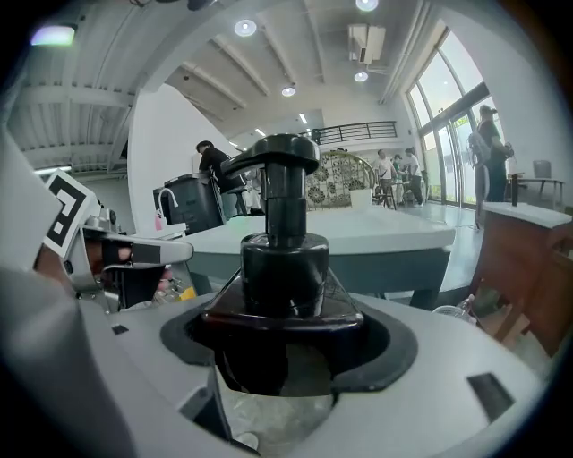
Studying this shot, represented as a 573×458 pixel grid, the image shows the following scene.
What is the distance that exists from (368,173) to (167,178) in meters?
2.94

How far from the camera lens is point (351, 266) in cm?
20.3

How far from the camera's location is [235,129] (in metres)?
5.60

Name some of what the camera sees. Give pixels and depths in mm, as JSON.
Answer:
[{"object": "dark pump bottle", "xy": [284, 254], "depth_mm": 65}]

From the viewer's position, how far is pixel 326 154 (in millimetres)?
562

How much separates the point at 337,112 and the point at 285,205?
6.82m

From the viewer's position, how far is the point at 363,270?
19.8 centimetres

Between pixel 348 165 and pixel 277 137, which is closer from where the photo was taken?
pixel 277 137

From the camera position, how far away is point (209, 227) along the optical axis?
1483mm

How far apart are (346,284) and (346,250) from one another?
0.07 meters

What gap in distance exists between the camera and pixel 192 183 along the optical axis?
1340mm

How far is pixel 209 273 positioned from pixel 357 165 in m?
0.73

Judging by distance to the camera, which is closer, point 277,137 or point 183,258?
point 277,137

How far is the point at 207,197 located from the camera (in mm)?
1479

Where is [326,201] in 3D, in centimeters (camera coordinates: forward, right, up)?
(70.2, 21.7, 14.1)

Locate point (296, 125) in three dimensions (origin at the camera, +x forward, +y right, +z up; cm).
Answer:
(519.0, 48.8, 457.9)

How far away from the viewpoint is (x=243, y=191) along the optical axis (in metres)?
1.32

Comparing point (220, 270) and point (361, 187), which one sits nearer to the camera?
point (220, 270)
